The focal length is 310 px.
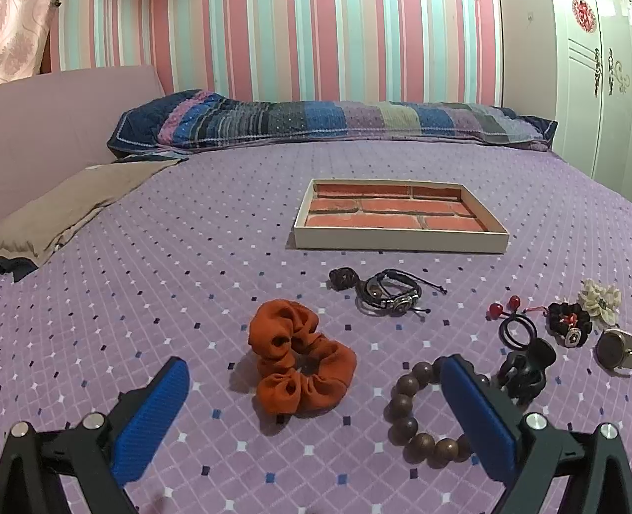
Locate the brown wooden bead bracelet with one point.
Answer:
(417,418)

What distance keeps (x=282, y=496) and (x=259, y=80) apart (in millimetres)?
1950

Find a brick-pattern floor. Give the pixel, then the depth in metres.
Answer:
(400, 239), 0.420 metres

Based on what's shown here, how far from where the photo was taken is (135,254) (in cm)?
45.1

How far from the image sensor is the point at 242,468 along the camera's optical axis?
0.597 feet

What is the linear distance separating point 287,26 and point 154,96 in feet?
2.979

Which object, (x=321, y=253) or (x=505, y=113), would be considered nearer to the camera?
(x=321, y=253)

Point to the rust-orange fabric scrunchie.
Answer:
(300, 358)

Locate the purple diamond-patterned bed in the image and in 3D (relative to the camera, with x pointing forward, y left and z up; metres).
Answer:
(194,259), at (0.425, 0.179, -0.003)

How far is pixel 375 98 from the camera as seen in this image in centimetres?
167.9

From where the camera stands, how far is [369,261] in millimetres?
410

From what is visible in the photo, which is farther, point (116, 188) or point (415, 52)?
point (415, 52)

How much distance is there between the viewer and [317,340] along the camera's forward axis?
25.0cm

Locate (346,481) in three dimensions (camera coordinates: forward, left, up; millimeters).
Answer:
(174, -22, -160)

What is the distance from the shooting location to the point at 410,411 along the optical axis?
0.212 meters

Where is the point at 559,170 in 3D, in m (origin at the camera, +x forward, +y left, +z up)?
(0.899, -0.975, 0.354)

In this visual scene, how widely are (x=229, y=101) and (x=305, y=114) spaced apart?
2.025 ft

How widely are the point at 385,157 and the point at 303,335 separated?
2.704ft

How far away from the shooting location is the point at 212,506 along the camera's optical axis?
0.504 feet

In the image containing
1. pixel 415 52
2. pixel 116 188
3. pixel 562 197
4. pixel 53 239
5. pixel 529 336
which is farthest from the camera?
pixel 415 52

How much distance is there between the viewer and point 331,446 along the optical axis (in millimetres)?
198
